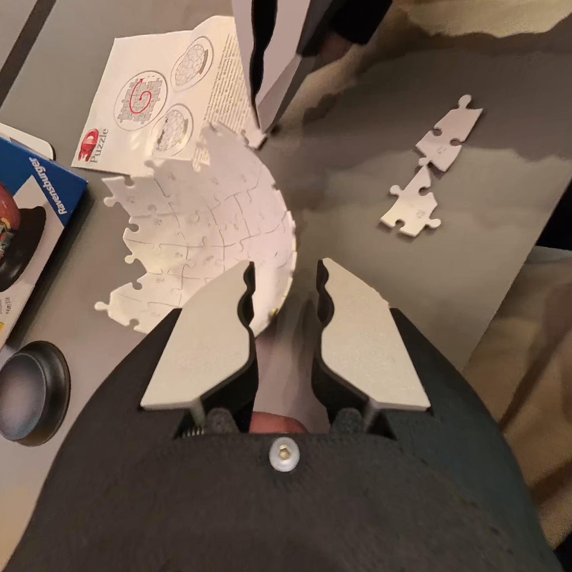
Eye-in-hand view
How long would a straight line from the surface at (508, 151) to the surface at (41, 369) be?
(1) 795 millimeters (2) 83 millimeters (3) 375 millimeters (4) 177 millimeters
(3)

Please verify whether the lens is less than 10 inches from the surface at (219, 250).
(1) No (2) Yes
(2)

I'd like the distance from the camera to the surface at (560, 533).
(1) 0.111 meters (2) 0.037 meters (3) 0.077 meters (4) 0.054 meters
(1)

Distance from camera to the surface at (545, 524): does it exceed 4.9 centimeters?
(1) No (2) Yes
(2)

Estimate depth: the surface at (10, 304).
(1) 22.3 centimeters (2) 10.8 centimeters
(1)

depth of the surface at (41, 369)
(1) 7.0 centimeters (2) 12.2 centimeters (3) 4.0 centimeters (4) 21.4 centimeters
(4)

